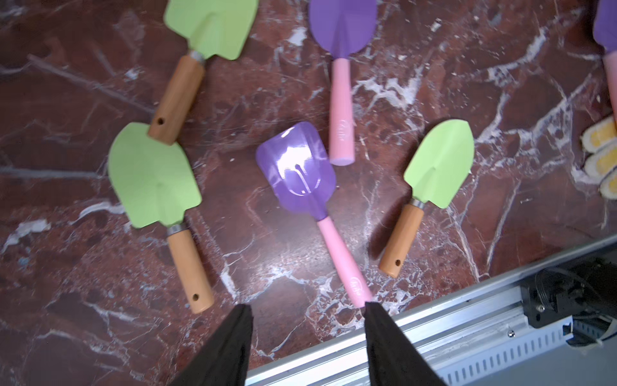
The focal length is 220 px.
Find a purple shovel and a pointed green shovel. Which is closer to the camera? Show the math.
Purple shovel: at (292, 157), depth ≈ 23.0 cm
Pointed green shovel: at (440, 165), depth ≈ 26.5 cm
Compare the depths: 23.0 < 26.5
Closer: purple shovel
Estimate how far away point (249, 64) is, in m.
0.23
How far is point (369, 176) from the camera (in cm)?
26.0
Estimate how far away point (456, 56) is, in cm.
25.4
